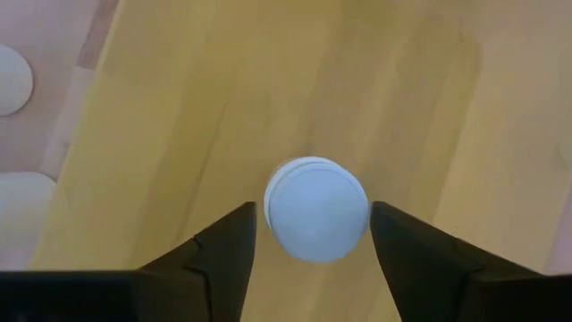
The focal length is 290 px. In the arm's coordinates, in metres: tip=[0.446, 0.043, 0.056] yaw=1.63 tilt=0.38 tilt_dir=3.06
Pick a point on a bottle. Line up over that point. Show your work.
Bottle: pixel (317, 208)
Spot straight below the gripper: (316, 212)
Offset right in the image ≈ -0.001 m
Offset up in the image ≈ 0.003 m
Image right, in the arm's axes = (cos(yaw), sin(yaw)) = (cos(1.63), sin(1.63)) = (-0.059, 0.998)
Image up, in the arm's axes = (-sin(yaw), cos(yaw)) = (-0.998, -0.059)
Move = offset right × image right + offset up × image up = -0.001 × (-0.059, 0.998) + 0.003 × (-0.998, -0.059) = (-0.003, -0.001) m
New position = tip + move = (0.446, 0.043) + (-0.003, -0.001) = (0.443, 0.042) m
Length of the move = √((-0.003)² + (-0.001)²) = 0.003 m
Already lined up (within 0.02 m)? 0.003 < 0.02, so yes
